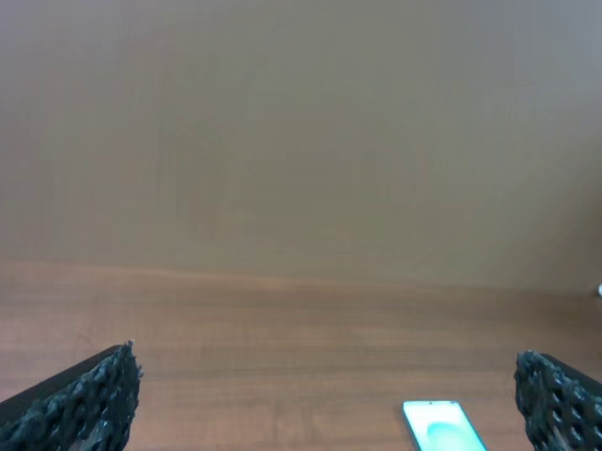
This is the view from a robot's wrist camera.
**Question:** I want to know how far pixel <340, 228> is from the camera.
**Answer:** About 67.3 centimeters

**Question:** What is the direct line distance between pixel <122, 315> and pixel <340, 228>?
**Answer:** About 34.1 centimeters

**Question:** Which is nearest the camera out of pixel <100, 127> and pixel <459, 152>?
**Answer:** Pixel <100, 127>

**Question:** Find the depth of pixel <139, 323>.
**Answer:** About 51.4 centimeters

